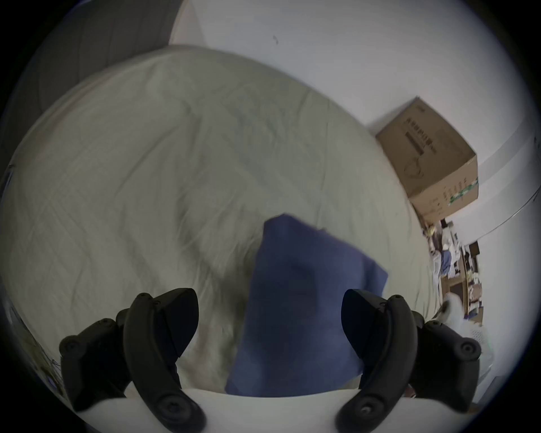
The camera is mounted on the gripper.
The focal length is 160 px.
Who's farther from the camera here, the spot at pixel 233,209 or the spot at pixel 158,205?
the spot at pixel 233,209
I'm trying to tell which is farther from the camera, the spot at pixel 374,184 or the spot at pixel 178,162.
the spot at pixel 374,184
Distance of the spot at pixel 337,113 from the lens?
~59.9 cm
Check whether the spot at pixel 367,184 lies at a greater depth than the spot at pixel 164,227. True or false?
true
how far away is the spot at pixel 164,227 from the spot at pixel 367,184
~44.1 cm
